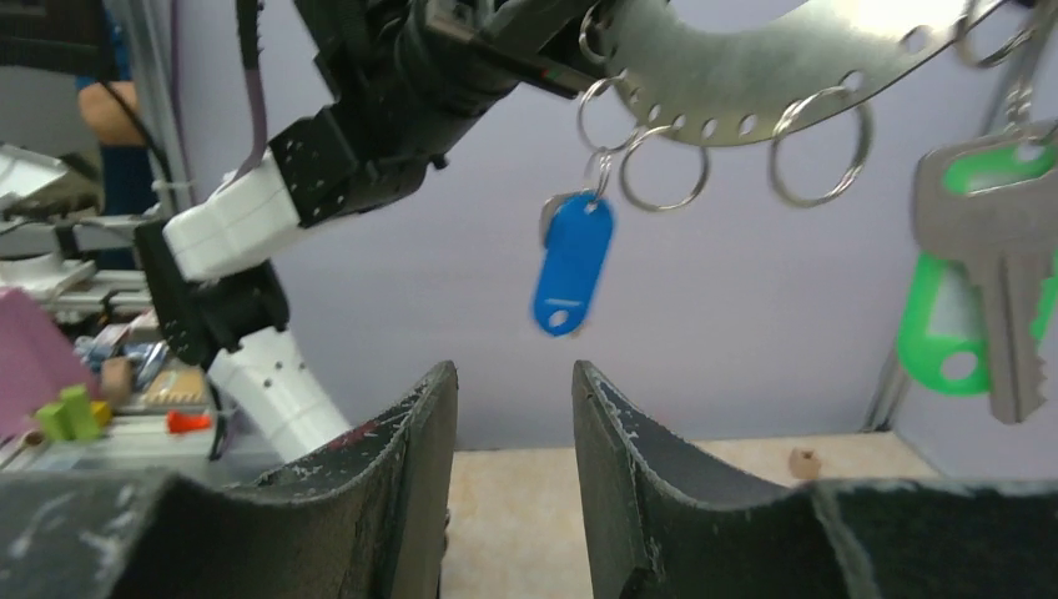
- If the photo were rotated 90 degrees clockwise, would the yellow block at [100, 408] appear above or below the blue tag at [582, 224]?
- above
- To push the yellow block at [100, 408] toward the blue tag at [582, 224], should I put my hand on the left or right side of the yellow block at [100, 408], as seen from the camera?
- left
